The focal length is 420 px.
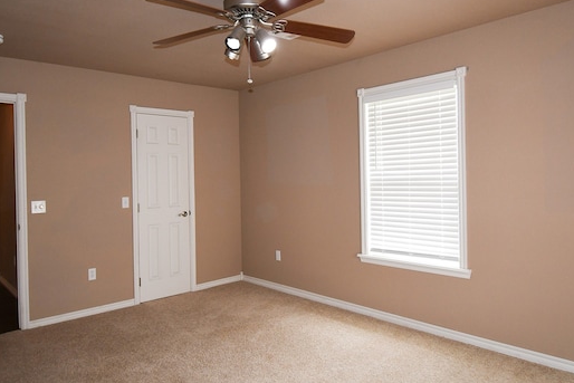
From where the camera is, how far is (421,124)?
149 inches

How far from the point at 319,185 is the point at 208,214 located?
1.66 metres

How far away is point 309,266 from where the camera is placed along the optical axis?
16.1 feet

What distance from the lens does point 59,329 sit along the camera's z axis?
412 centimetres

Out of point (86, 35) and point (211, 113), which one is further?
point (211, 113)

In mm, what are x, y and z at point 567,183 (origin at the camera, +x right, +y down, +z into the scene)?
(2015, -57, 2949)

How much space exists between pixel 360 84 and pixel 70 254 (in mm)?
3517

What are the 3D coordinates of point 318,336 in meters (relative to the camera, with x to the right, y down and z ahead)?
(0.29, 1.30, 3.78)

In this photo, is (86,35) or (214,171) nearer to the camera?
(86,35)

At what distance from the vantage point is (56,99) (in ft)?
14.1

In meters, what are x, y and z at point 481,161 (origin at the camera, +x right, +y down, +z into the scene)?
(1.60, -0.25, 3.38)

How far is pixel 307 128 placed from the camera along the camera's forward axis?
485 centimetres

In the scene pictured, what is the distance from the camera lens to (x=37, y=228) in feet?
13.9

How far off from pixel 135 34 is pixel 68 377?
2.71 meters

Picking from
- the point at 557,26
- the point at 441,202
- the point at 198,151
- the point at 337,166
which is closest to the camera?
the point at 557,26

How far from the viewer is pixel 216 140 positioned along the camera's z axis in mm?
5594

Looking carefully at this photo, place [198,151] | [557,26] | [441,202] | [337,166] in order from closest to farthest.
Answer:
[557,26] < [441,202] < [337,166] < [198,151]

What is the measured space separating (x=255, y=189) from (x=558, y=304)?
144 inches

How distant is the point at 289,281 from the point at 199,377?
222 cm

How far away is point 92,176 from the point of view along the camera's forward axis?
4558 mm

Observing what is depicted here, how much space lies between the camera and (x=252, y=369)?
3.20 meters

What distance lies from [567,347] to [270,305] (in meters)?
2.79
